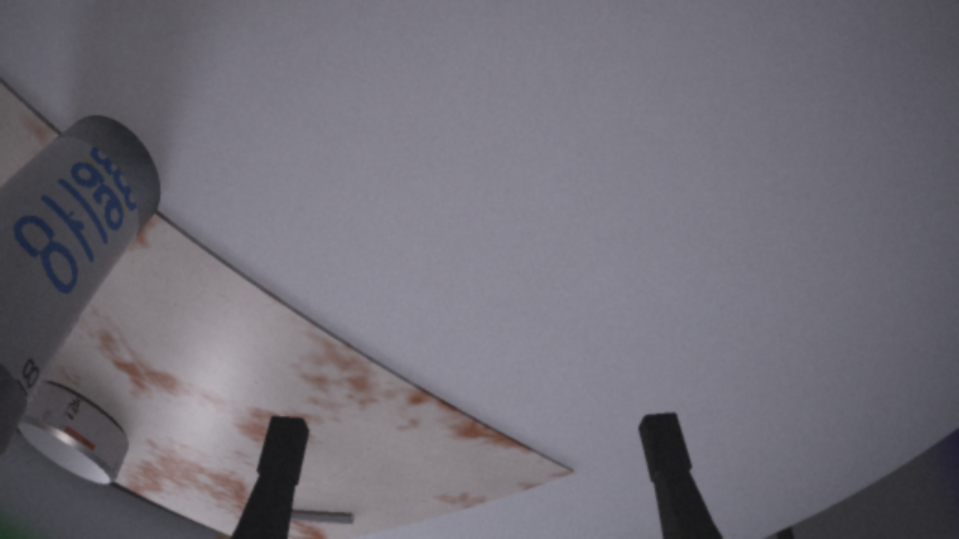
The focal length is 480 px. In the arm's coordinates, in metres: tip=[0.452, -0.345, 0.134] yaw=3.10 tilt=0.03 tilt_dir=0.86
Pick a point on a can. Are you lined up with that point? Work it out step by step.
Can: pixel (75, 433)
Spot straight below the gripper: (475, 276)
Error right in the picture ≈ -0.246 m
Error up in the picture ≈ -0.108 m
Picture right, in the arm's axes = (cos(yaw), sin(yaw)) = (cos(3.10), sin(3.10)) = (-0.999, 0.042)
Picture up, in the arm's axes = (-sin(yaw), cos(yaw)) = (-0.042, -0.999)
Move = error right · picture right + error up · picture up = -0.246 · (-0.999, 0.042) + (-0.108) · (-0.042, -0.999) = (0.250, 0.098) m
Target = tip + move = (0.452, -0.345) + (0.250, 0.098) = (0.702, -0.247) m
Distance to move = √(0.250² + 0.098²) = 0.269 m
Lined up (within 0.02 m)? 0.269 ≥ 0.02, so no
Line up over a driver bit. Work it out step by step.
Driver bit: pixel (322, 517)
Spot straight below the gripper: (475, 276)
Error right in the picture ≈ -0.112 m
Error up in the picture ≈ -0.237 m
Picture right, in the arm's axes = (cos(yaw), sin(yaw)) = (cos(3.10), sin(3.10)) = (-0.999, 0.042)
Picture up, in the arm's axes = (-sin(yaw), cos(yaw)) = (-0.042, -0.999)
Move = error right · picture right + error up · picture up = -0.112 · (-0.999, 0.042) + (-0.237) · (-0.042, -0.999) = (0.122, 0.232) m
Target = tip + move = (0.452, -0.345) + (0.122, 0.232) = (0.574, -0.113) m
Distance to move = √(0.122² + 0.232²) = 0.262 m
Lined up already (within 0.02 m)? 0.262 ≥ 0.02, so no
